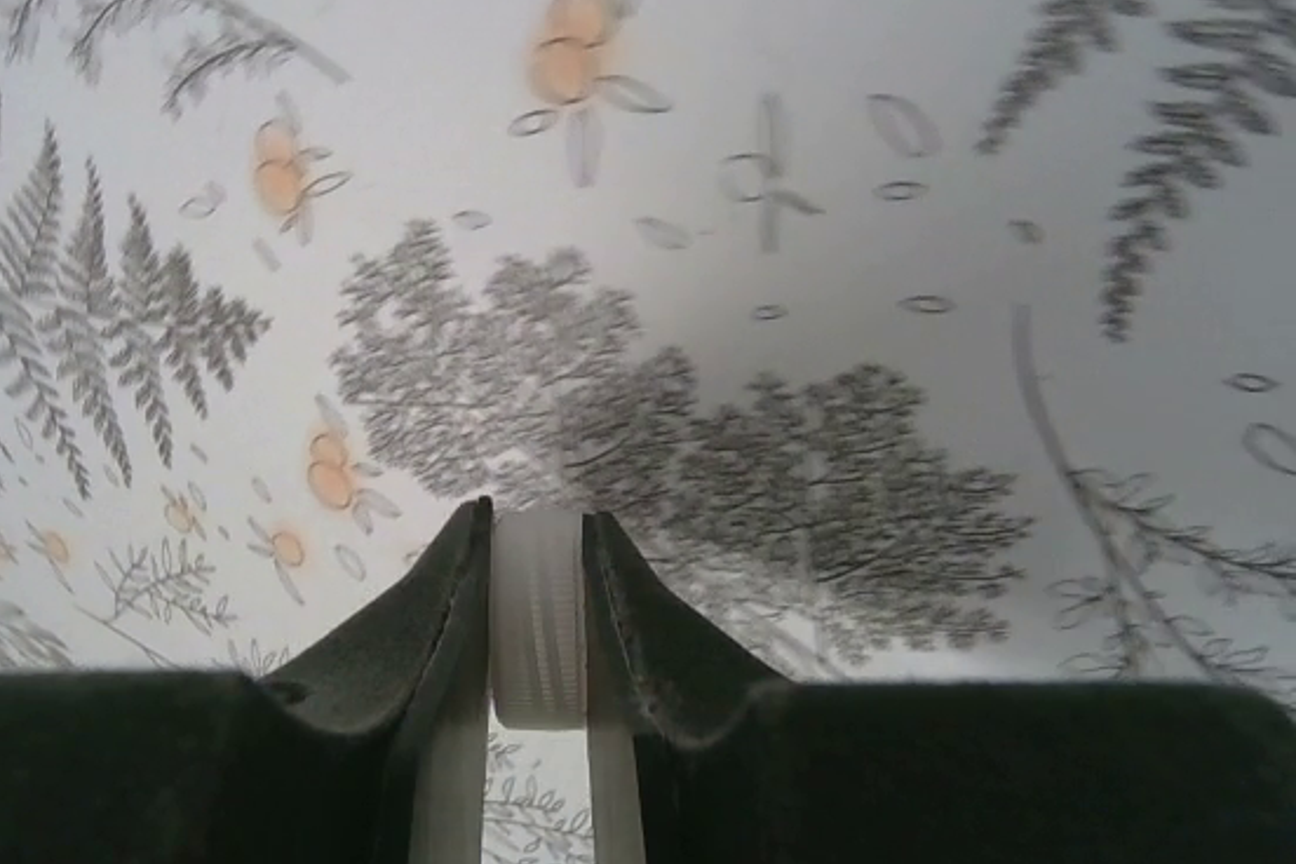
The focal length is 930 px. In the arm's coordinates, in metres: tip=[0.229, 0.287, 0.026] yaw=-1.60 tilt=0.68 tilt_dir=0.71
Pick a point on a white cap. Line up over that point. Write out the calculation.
White cap: at (541, 625)
Going straight down, the gripper lands at: (578, 494)
Offset right in the image ~ 0.010 m (as if seen from straight overhead; perspective puts the point's pixel left of the landing spot)
Offset up in the image ~ -0.005 m
Image right, in the arm's axes = (cos(yaw), sin(yaw)) = (cos(-1.60), sin(-1.60)) = (-0.029, -1.000)
Image up, in the arm's axes = (-sin(yaw), cos(yaw)) = (1.000, -0.029)
Move = offset right * image right + offset up * image up = 0.010 * (-0.029, -1.000) + (-0.005) * (1.000, -0.029) = (-0.005, -0.010) m
Target = tip + move = (0.229, 0.287) + (-0.005, -0.010) = (0.224, 0.277) m
Length of the move = sqrt((-0.005)**2 + (-0.010)**2) = 0.011 m
Lined up already (within 0.02 m)? 0.011 < 0.02, so yes
